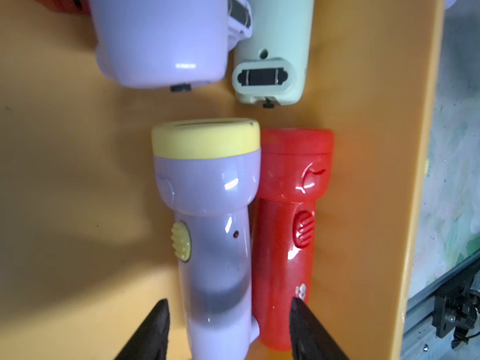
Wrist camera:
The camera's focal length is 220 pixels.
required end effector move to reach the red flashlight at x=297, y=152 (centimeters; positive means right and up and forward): [3.0, 5.1, 3.1]
